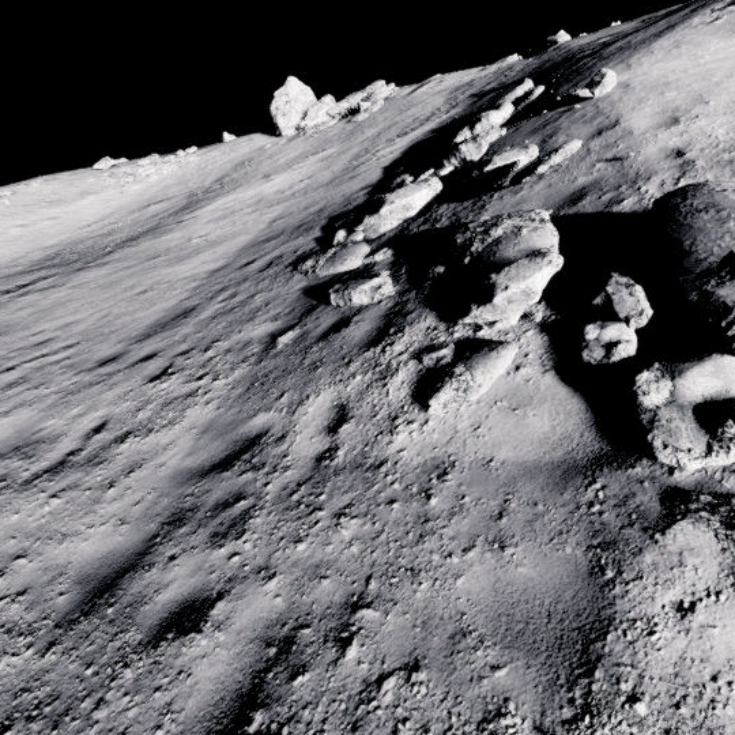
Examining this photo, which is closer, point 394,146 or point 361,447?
point 361,447

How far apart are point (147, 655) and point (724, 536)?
14.1 ft

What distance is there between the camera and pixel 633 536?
3099mm

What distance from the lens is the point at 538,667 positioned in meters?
2.65

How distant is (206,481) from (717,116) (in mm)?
9113

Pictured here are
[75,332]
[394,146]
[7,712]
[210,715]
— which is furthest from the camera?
[394,146]

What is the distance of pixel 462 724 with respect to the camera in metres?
2.54

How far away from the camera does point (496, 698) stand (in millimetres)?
2590

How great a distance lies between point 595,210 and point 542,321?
2219 mm

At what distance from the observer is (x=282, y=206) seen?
52.5 feet

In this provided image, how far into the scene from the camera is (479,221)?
6315 millimetres

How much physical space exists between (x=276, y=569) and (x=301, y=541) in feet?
1.01

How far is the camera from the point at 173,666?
133 inches

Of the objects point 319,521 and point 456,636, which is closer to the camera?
point 456,636

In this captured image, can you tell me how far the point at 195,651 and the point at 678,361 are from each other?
4543 mm

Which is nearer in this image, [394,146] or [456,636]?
[456,636]

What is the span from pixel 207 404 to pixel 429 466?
3730mm

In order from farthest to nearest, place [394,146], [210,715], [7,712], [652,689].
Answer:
[394,146] > [7,712] > [210,715] > [652,689]

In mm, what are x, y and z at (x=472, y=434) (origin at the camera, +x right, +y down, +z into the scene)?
(1020, 647, 4285)

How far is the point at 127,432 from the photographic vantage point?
642cm

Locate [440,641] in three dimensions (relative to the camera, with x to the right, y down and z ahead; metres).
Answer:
(0.47, 1.79, 2.93)

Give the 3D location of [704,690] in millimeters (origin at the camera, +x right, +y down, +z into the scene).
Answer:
(1779, 1706, 2391)

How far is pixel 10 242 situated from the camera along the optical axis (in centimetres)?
2366
